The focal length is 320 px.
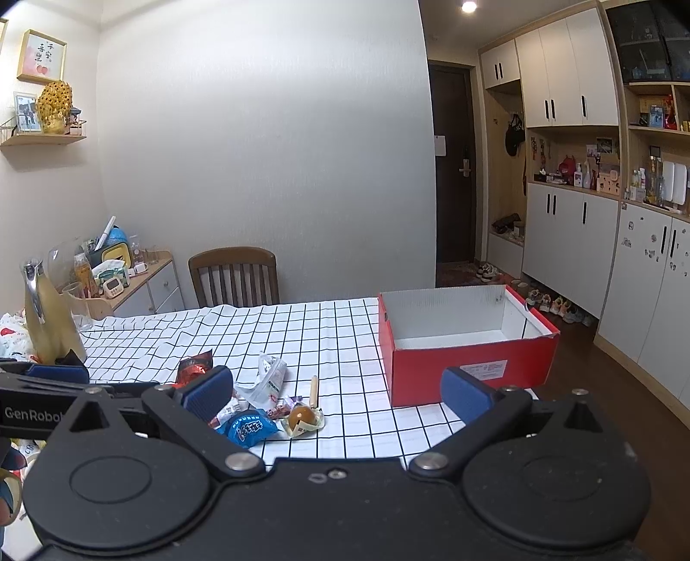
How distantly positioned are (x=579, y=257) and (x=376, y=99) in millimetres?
1547

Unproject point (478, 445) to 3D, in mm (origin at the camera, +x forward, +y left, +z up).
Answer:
(61, -31, -33)

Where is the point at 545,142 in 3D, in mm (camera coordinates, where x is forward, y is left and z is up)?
(1901, -1600, 1175)

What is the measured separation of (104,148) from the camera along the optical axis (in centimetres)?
104.8

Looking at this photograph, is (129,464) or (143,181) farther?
(143,181)

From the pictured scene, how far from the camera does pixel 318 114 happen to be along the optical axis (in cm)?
114.0

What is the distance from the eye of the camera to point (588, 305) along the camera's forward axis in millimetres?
1555

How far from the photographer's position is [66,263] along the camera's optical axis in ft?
2.446

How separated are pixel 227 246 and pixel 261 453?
108.9cm

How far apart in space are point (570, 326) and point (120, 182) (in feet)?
8.862

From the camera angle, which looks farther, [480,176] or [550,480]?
[480,176]

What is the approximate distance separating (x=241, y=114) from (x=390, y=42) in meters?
0.703

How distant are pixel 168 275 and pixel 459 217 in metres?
2.535

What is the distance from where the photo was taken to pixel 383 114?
1.160 meters

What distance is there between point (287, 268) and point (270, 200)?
0.993 ft

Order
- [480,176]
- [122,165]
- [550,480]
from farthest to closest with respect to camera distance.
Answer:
[480,176]
[122,165]
[550,480]

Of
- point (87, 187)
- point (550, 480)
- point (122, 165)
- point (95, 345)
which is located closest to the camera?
point (550, 480)

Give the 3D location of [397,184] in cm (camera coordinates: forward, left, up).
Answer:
(127.8, -24.5, 46.3)

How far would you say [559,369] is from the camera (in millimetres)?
1403

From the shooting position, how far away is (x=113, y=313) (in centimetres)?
78.0

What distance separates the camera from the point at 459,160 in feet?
8.637

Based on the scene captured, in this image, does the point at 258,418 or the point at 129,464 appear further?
the point at 258,418

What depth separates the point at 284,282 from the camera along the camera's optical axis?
4.559ft
